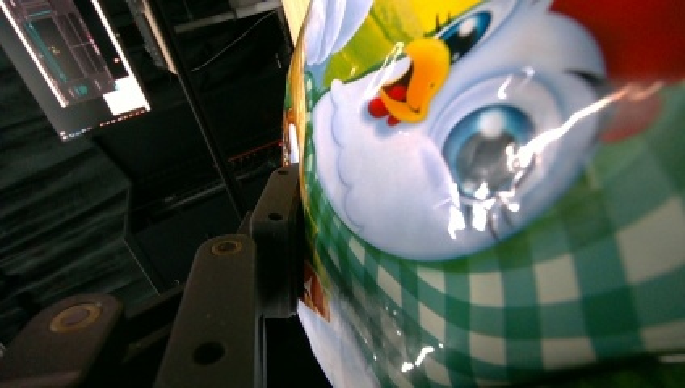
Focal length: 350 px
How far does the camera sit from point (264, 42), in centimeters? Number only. 184.4
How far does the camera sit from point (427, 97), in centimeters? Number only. 6.1
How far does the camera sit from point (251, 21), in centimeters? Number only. 175.5
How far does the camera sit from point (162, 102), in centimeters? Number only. 148.9
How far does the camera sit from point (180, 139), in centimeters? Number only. 173.6
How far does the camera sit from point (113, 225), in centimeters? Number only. 205.7
